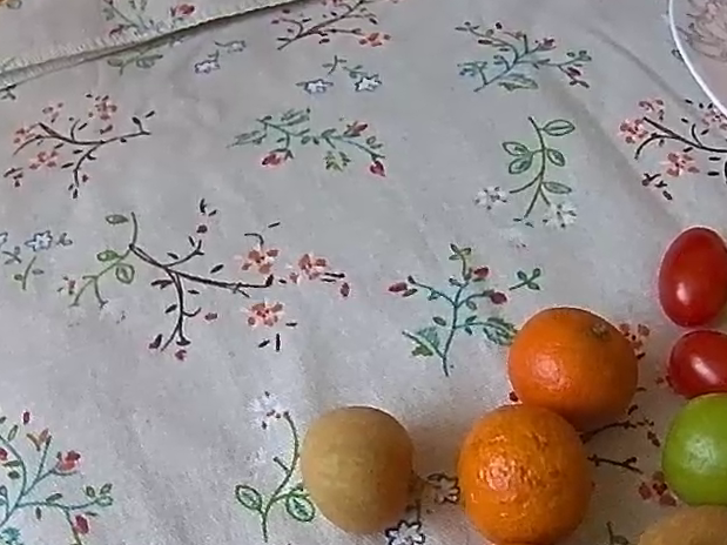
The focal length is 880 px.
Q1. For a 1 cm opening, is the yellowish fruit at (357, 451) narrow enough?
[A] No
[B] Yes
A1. A

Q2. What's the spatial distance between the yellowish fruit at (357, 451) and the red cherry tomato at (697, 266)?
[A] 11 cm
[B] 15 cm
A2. A

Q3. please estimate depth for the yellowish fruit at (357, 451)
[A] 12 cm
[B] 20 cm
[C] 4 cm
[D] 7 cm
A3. B

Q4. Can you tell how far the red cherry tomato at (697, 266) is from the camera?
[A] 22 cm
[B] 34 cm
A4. A

